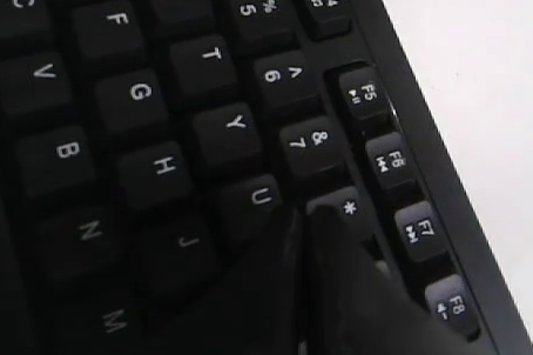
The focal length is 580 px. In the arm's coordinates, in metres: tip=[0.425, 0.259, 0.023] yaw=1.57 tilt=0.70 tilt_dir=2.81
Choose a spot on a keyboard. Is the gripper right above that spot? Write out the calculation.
Keyboard: pixel (163, 58)
Where the gripper would land: (284, 279)
Error right in the picture ≈ -0.031 m
Error up in the picture ≈ 0.052 m
Picture right, in the arm's axes = (cos(yaw), sin(yaw)) = (cos(1.57), sin(1.57)) = (0.001, 1.000)
Picture up, in the arm's axes = (-sin(yaw), cos(yaw)) = (-1.000, 0.001)
Move = error right × picture right + error up × picture up = -0.031 × (0.001, 1.000) + 0.052 × (-1.000, 0.001) = (-0.052, -0.031) m
Goal = tip + move = (0.425, 0.259) + (-0.052, -0.031) = (0.373, 0.228) m
Length of the move = √((-0.052)² + (-0.031)²) = 0.061 m
Lined up (within 0.02 m)? 0.061 ≥ 0.02, so no
